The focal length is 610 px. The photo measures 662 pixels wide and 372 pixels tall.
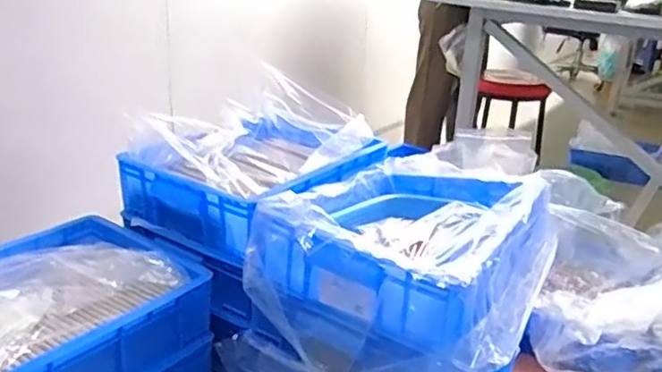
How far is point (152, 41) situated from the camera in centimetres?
204.0

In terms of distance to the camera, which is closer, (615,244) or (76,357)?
(76,357)

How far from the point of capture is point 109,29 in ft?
6.388

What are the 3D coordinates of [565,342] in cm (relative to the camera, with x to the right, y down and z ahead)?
(42.7, 28.5, 110.5)

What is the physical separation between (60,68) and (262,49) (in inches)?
32.23

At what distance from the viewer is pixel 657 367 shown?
1.070 m

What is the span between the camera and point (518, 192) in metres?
0.926

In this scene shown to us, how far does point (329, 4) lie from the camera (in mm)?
2526

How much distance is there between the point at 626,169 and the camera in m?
2.475

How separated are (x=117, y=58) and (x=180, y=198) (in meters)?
1.216

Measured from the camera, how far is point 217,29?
2.294 meters

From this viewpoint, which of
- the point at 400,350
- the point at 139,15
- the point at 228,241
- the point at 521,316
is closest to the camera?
the point at 400,350

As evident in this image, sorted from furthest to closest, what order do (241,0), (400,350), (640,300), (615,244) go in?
(241,0)
(615,244)
(640,300)
(400,350)

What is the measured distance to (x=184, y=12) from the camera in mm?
2110

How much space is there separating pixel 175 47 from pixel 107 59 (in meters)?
0.250

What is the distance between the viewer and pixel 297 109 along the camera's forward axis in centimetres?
114.6

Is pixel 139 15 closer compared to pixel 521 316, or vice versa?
pixel 521 316

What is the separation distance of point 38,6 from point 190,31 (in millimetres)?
566

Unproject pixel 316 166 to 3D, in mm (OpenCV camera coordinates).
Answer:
(-25, -32, 1023)

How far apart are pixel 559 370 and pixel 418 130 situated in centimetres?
136.5

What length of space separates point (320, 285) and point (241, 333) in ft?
0.654

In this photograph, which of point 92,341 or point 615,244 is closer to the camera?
point 92,341

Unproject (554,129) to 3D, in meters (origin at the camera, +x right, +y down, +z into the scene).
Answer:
(1.004, -0.256, 2.737)
